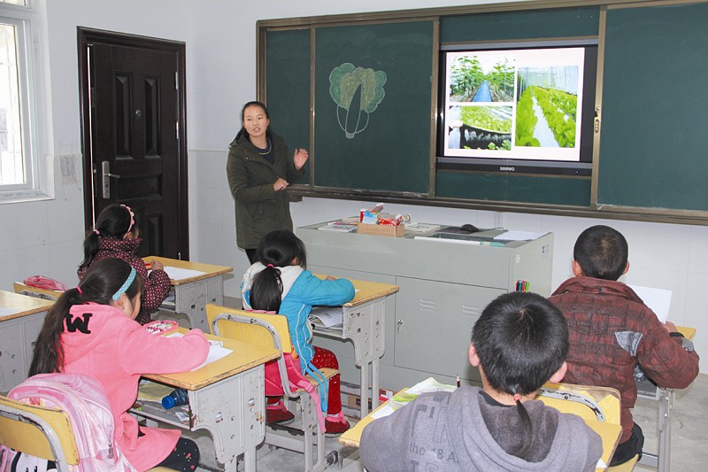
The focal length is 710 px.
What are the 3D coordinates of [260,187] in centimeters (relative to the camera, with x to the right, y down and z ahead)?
(-58, -30, 441)

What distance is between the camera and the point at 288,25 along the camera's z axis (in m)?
5.54

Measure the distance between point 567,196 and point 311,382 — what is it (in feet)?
7.68

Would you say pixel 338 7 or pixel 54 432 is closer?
pixel 54 432

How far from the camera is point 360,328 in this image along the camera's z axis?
3.34 m

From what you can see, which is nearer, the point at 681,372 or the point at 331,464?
the point at 681,372

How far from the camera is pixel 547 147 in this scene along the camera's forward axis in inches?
179

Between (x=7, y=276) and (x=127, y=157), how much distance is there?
1339 mm

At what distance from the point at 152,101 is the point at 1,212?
1.60 meters

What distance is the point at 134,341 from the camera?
2111 mm

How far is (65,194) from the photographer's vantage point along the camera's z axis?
17.0 ft

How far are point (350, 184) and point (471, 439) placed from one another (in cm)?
417

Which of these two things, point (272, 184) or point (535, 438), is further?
point (272, 184)

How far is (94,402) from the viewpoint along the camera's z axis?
6.01 ft

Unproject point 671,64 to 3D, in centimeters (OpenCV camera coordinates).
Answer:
(186, -101, 414)

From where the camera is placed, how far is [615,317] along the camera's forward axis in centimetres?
221

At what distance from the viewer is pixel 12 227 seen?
486cm

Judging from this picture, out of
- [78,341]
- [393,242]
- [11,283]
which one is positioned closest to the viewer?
[78,341]

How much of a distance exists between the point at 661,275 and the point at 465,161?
146 cm

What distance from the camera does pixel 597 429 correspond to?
6.04ft

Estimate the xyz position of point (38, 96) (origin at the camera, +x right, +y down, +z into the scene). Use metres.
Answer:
(-2.26, -0.99, 5.05)

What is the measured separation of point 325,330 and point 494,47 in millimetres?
2401

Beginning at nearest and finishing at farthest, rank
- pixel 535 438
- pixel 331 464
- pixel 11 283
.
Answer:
pixel 535 438 → pixel 331 464 → pixel 11 283
